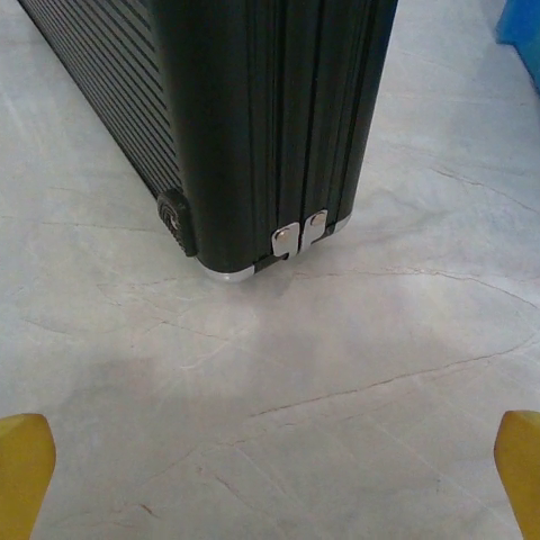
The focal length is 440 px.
forward reach from the gripper tips to the black case at (254, 113)	1.8 inches
shift to point the fingers at the black case at (254, 113)	0.2 inches to the left, 2.4 inches up
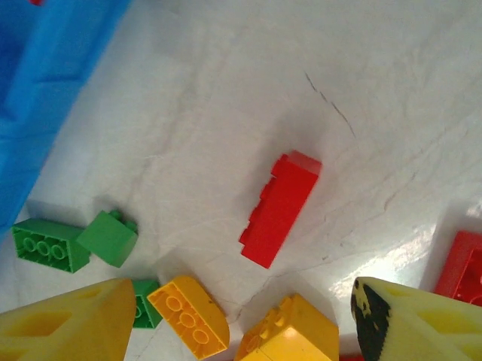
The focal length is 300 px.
forward reach from the gripper tips to the yellow lego at (290, 331)	2.1 inches
shift to point the fingers at the yellow lego at (290, 331)	1.2 inches to the right, 3.5 inches down
